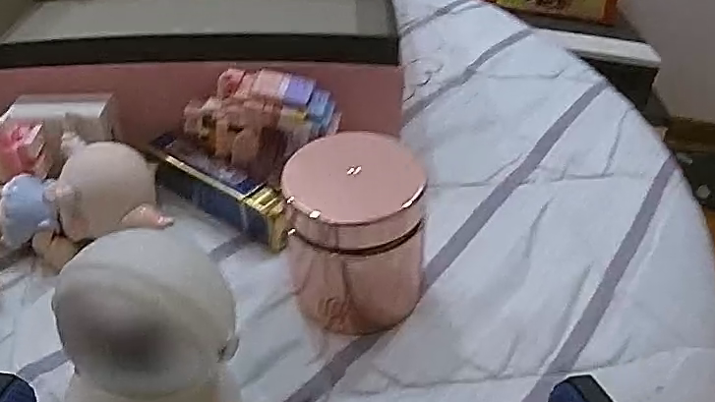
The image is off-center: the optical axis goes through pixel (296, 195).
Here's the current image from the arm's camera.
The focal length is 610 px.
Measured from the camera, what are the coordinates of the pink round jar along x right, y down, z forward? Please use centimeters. (1.8, -0.6, 17.8)
